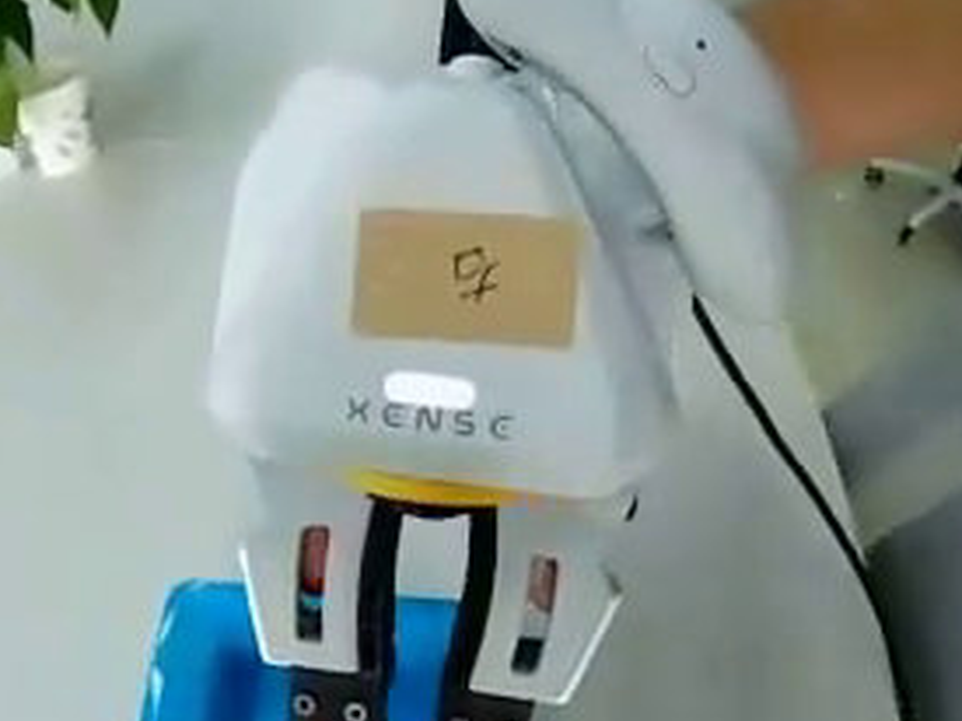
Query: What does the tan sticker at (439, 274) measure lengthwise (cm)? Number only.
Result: 2.5
